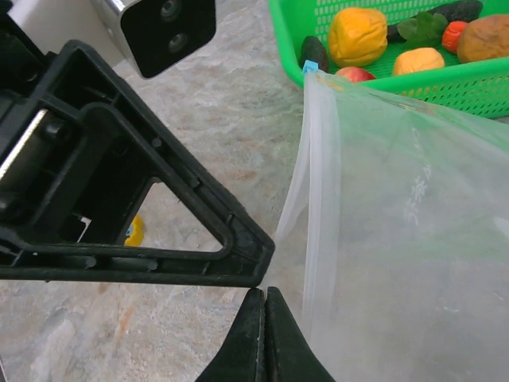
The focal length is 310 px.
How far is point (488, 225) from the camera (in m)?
0.276
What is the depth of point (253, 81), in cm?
45.6
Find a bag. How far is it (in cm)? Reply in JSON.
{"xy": [393, 232], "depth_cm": 28.4}
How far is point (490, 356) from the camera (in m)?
0.217
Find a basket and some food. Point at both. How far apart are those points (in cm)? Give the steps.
Basket: pixel (474, 87), depth ≈ 29.0 cm
Food: pixel (358, 33), depth ≈ 37.7 cm
Offset in the image plane ≈ 12.5 cm
Depth offset = 37.7 − 29.0 = 8.7 cm
Straight-line distance = √(offset in the image plane² + depth offset²) = √(12.5² + 8.7²) = 15.2 cm
